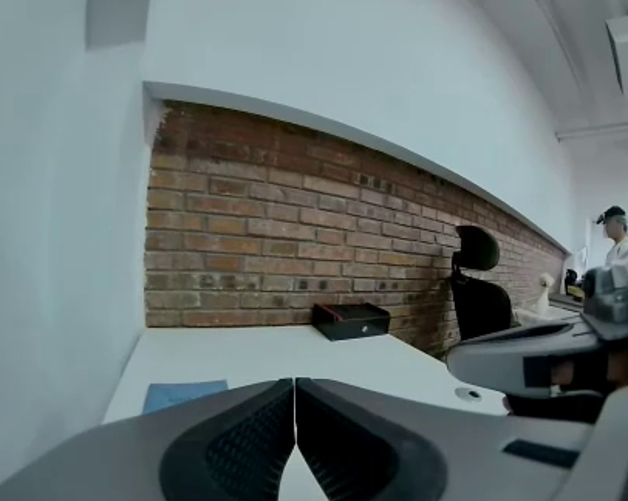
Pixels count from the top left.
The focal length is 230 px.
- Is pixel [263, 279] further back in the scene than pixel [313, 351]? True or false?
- true
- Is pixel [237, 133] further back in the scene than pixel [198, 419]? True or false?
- true
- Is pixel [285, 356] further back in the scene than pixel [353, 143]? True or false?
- false
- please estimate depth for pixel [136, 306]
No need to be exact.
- approx. 21 inches
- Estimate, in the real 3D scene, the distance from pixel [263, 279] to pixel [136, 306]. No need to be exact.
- approx. 15 inches
